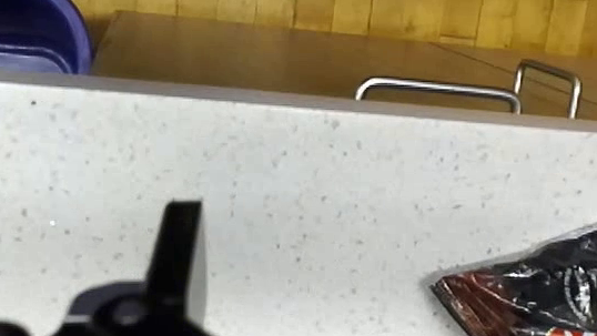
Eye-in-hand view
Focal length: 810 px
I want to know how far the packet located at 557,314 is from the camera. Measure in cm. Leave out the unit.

37.2

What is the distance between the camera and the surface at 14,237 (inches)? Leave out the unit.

13.6

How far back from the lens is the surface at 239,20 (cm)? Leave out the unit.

121.9

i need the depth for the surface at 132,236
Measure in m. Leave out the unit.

0.355

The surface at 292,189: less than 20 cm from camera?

No.

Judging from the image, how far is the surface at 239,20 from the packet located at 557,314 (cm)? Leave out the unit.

91.9

